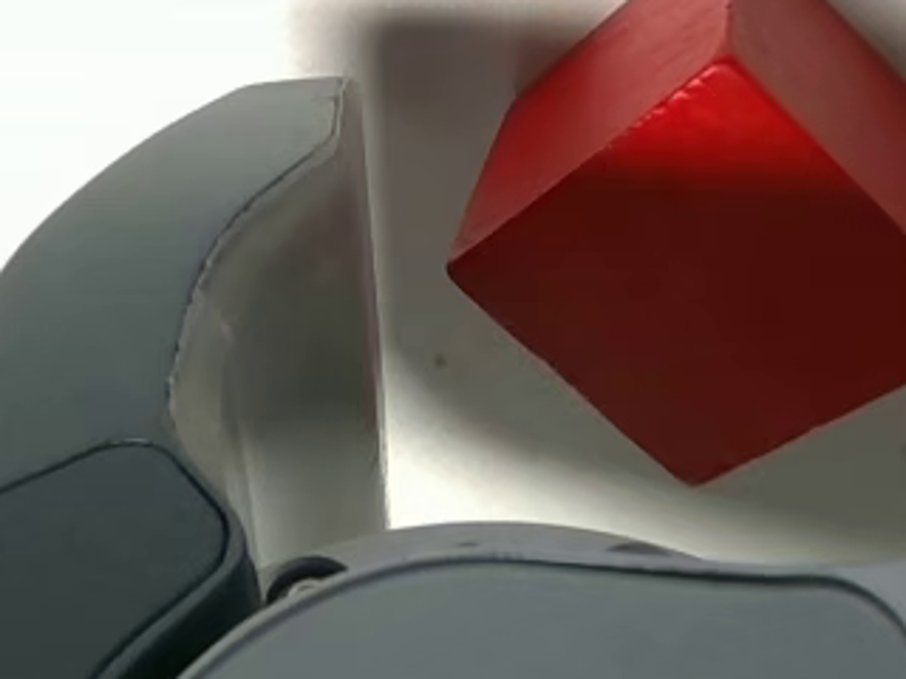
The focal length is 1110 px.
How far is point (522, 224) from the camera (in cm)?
11.8
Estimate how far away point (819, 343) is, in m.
0.114
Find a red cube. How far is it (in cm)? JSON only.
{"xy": [717, 219], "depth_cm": 11.1}
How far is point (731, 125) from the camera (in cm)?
10.5
